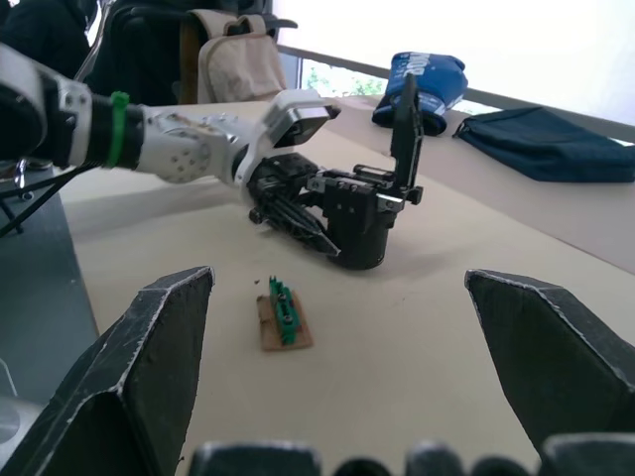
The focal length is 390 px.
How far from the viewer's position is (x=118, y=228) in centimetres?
32.5

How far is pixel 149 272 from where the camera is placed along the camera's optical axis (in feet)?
0.91

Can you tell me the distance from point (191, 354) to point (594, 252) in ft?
1.31

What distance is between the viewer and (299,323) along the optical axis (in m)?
0.24

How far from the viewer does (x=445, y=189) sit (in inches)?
18.47

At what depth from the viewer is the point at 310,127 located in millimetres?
320

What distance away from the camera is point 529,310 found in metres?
0.08

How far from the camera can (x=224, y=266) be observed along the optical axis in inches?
11.54

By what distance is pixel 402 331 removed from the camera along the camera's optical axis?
25.1 cm

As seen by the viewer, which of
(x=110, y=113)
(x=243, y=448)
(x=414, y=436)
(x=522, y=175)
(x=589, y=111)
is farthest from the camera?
(x=589, y=111)

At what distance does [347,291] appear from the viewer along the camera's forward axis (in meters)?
0.28

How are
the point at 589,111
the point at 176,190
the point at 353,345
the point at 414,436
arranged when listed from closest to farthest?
the point at 414,436 < the point at 353,345 < the point at 176,190 < the point at 589,111

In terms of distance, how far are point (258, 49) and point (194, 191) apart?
0.74 metres

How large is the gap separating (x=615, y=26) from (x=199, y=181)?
0.85 meters

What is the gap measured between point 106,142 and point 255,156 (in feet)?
0.39

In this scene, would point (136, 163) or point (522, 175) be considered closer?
point (136, 163)

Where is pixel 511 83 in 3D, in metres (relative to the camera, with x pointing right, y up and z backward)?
(0.449, 0.359, -0.910)

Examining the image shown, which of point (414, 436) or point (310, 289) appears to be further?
point (310, 289)

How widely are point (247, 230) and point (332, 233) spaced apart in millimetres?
86

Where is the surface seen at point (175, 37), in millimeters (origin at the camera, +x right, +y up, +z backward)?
(-350, 484, -936)

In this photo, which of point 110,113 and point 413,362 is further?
point 110,113

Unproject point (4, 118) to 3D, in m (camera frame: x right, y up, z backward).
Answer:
(-0.211, 0.079, -0.258)
